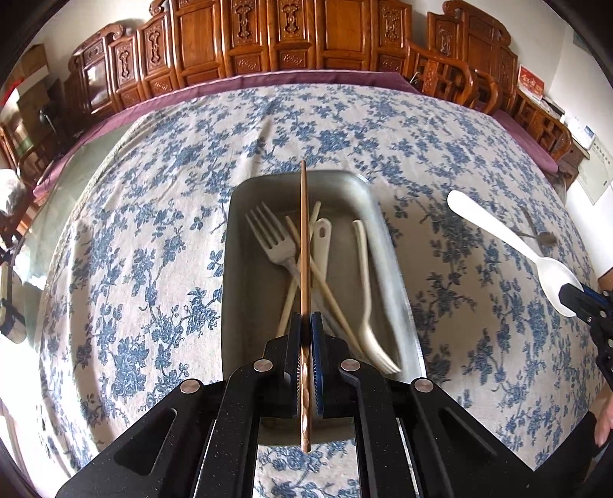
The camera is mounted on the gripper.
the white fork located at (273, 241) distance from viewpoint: 21 centimeters.
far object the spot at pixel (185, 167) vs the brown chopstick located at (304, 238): The spot at pixel (185, 167).
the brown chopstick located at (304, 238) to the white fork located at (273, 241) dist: 6 centimeters.
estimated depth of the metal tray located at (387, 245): 17 centimeters.
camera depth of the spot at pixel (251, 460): 4 centimeters.
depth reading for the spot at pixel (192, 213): 25 centimeters.
